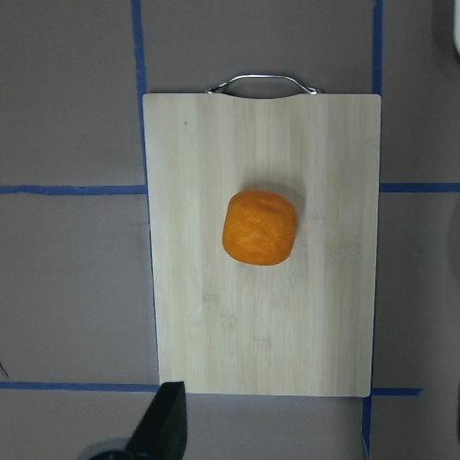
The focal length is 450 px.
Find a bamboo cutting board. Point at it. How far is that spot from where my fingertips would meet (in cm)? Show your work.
Where the fingertips would meet: pixel (318, 392), depth ≈ 16.0 cm
Bamboo cutting board: pixel (284, 327), depth ≈ 47.6 cm
Ahead = object depth - fingertip depth = 47.6 - 16.0 = 31.6 cm
Right of the fingertips ≈ -1.3 cm
Down from the fingertips ≈ 4.6 cm
Straight-line distance = sqrt(ahead^2 + right^2 + down^2) = sqrt(31.6^2 + (-1.3)^2 + 4.6^2) = 32.0 cm
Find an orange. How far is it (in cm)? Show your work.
Position in the image: (260, 218)
Edge pixels: (253, 264), (267, 190)
Size in the image = sqrt((267 - 253)^2 + (264 - 190)^2) = 75 px
True size ≈ 6.9 cm
Distance = focal length * true size / size in the image = 450 * 6.9 / 75 = 41.4 cm
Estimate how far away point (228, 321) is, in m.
0.477
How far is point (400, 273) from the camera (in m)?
0.472
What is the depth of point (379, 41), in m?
0.428
